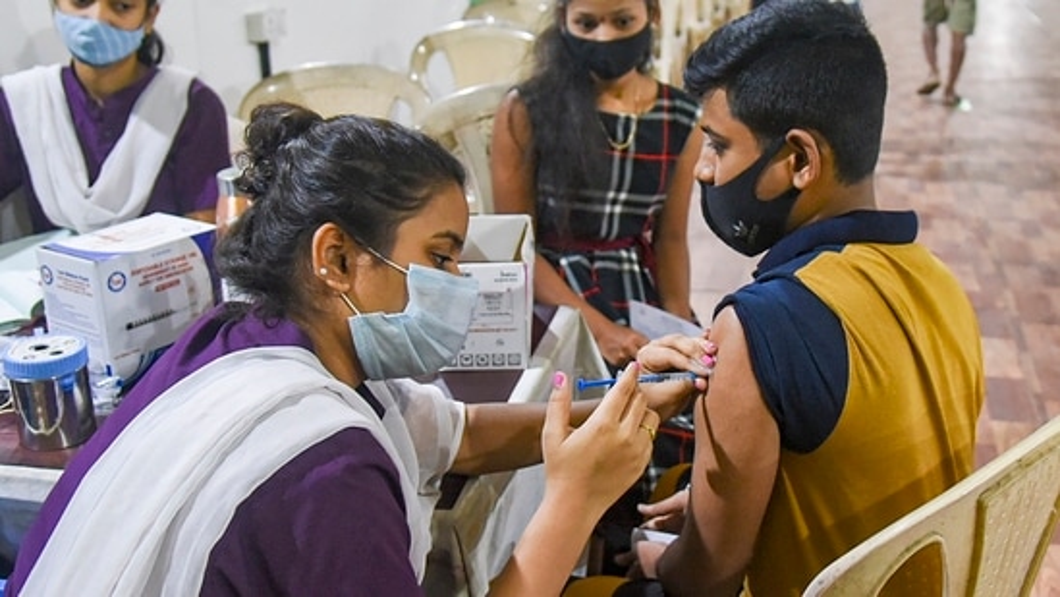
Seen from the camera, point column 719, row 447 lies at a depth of 1.71 m.
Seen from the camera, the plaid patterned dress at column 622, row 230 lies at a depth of 2.77 m.
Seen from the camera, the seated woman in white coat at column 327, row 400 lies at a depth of 1.51 m.
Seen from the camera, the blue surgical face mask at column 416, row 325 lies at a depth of 1.69 m.
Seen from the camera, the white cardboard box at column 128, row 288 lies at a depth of 1.96 m.
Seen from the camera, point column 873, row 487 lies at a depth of 1.70 m.
